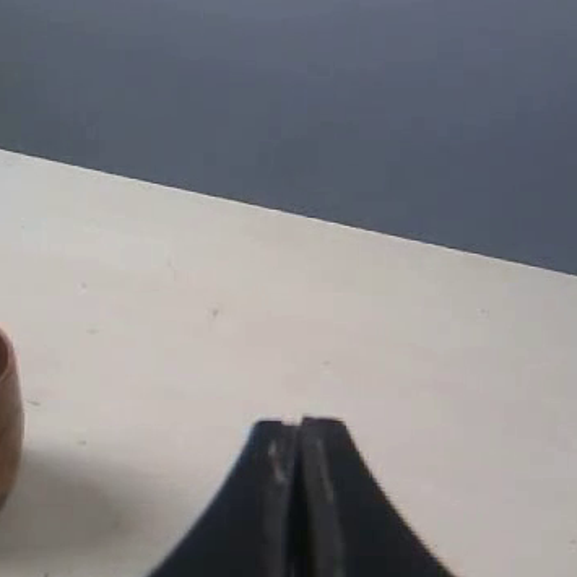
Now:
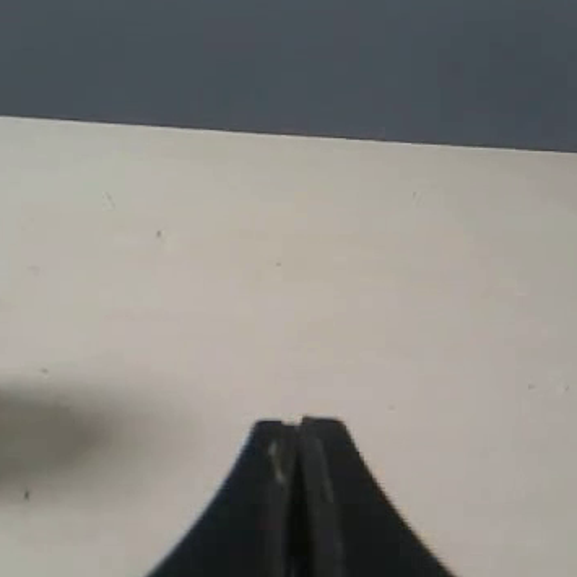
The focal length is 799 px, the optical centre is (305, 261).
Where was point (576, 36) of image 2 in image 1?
out of view
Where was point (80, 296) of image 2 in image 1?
[130, 369]
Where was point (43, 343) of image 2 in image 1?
[86, 413]
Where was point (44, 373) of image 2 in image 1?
[83, 446]
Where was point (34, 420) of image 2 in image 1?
[67, 496]
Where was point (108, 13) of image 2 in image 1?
[197, 82]
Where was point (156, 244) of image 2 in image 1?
[212, 325]
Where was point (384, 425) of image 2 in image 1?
hidden
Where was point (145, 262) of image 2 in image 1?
[198, 342]
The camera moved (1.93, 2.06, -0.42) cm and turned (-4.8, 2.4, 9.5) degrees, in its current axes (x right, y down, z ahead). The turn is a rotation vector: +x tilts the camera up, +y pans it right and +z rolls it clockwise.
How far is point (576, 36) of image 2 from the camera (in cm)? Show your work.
Match in image 1: out of view, so can't triangulate
Estimated depth: about 92.1 cm
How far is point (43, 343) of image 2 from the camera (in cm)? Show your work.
Match in image 1: (86, 413)
Lens distortion: small
Corrected for the turn = (86, 413) rotated by (4.8, -2.4, -9.5) degrees = (76, 383)
Shift in y = 383 - 343 = 40 px
Pixels from centre = 383 - 261 = 122 px
Depth = (focal length * move down - pixels from centre * move ahead) / shift = (799 * 2.06 - 122 * (-0.42)) / 40 = (1645.94 - (-51.24)) / 40 = 1697.18 / 40 = 42.4 cm
